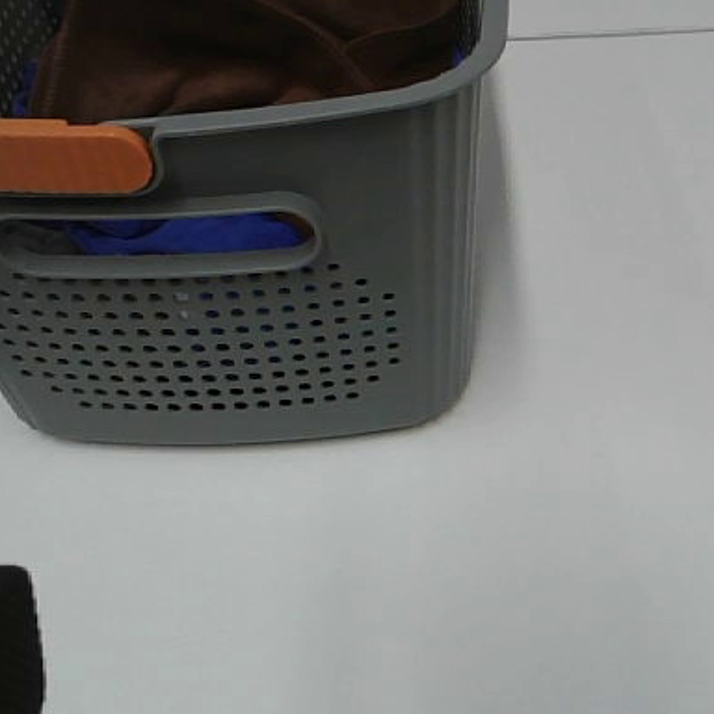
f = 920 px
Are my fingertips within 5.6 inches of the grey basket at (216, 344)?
no

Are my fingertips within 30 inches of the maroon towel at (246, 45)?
yes

